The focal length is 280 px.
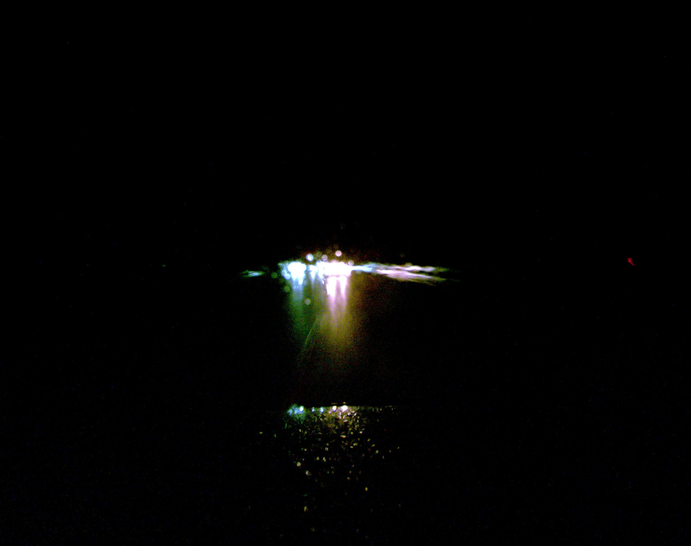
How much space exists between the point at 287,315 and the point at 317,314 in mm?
1015

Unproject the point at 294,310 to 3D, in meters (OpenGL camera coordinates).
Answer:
(-1.87, -1.39, -10.31)

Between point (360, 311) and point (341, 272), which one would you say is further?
point (341, 272)

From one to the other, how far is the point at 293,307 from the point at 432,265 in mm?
17208

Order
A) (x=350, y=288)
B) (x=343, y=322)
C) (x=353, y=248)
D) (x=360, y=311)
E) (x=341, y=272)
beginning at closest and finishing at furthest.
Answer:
(x=343, y=322) < (x=360, y=311) < (x=350, y=288) < (x=341, y=272) < (x=353, y=248)

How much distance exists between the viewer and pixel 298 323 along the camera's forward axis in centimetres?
792

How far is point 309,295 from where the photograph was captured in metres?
14.4

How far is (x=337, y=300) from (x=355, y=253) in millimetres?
50185

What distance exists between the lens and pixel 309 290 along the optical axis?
17.3 metres

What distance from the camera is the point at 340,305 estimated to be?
419 inches

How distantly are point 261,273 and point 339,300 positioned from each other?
1061 inches

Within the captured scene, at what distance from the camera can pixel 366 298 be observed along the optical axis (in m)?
12.3

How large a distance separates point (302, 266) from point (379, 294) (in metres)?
45.2

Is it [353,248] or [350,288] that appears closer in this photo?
[350,288]

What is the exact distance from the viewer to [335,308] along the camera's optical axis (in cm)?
1022

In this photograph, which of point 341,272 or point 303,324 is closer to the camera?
point 303,324

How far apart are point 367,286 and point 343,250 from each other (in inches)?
2115

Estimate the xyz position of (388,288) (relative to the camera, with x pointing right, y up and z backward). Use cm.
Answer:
(247, -89, -1583)

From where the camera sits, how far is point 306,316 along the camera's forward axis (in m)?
8.91

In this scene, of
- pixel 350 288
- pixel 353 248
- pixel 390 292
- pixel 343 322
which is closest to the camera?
pixel 343 322

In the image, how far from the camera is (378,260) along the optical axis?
41549 mm

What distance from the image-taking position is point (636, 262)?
187ft

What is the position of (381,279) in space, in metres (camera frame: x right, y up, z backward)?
(2.92, -0.51, -21.91)
